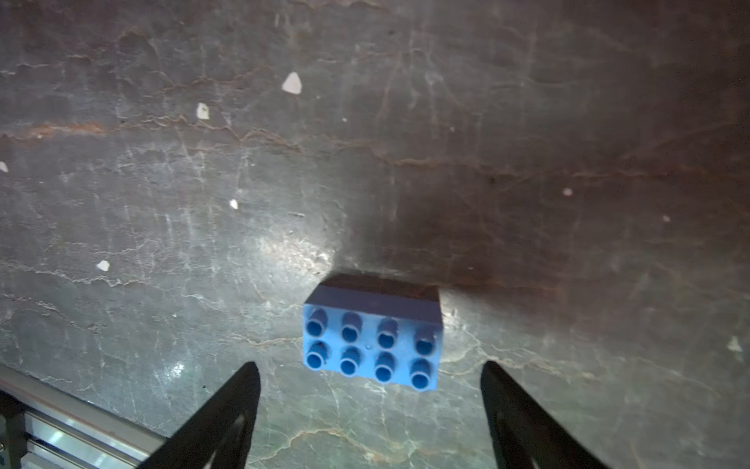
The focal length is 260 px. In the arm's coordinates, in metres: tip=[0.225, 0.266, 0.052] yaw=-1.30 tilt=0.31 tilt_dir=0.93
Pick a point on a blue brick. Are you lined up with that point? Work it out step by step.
Blue brick: at (373, 336)
Spot straight below the gripper: (380, 345)
Error right in the picture ≈ -0.004 m
Error up in the picture ≈ 0.000 m
Picture right, in the arm's axes = (cos(yaw), sin(yaw)) = (cos(-1.30), sin(-1.30)) = (0.267, -0.964)
Picture up, in the arm's axes = (-sin(yaw), cos(yaw)) = (0.964, 0.267)
Move = error right × picture right + error up × picture up = -0.004 × (0.267, -0.964) + 0.000 × (0.964, 0.267) = (-0.001, 0.004) m
New position = tip + move = (0.225, 0.266) + (-0.001, 0.004) = (0.224, 0.270) m
Length of the move = √((-0.001)² + 0.004²) = 0.004 m
Lined up (within 0.02 m)? 0.004 < 0.02, so yes
